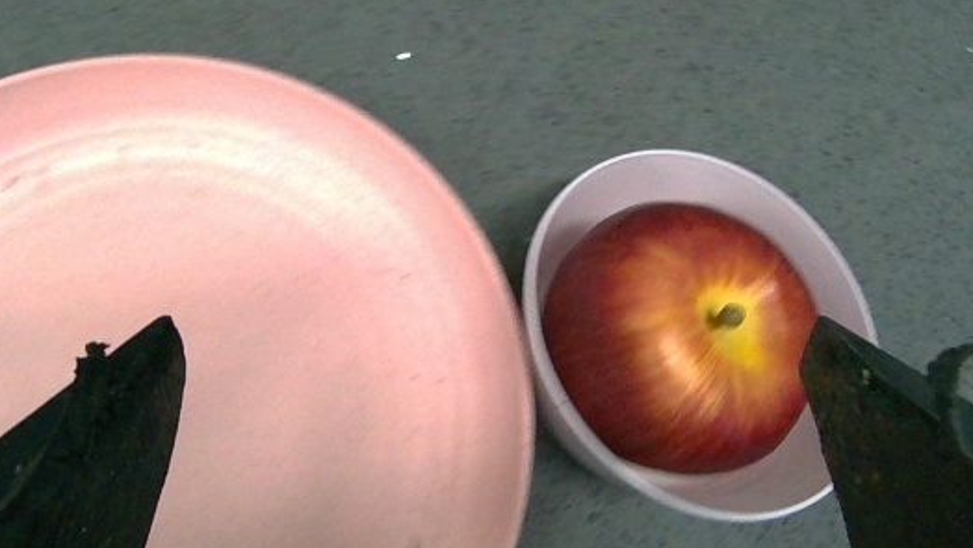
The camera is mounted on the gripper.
Only counting the approach direction, the apple at [671, 331] is forward of the fingertip plane by 7.9 cm.
The fingertips will meet the bowl at [752, 496] after a gripper-frame move of 8.7 cm to the right, 11.2 cm down and 6.4 cm forward.
The remaining forward travel before the fingers are even with the plate at [195, 275] is 12.0 cm.
The left/right displacement of the plate at [195, 275] relative to the tool tip is 8.2 cm to the left.
To line up with the apple at [671, 331], the gripper must shift right.
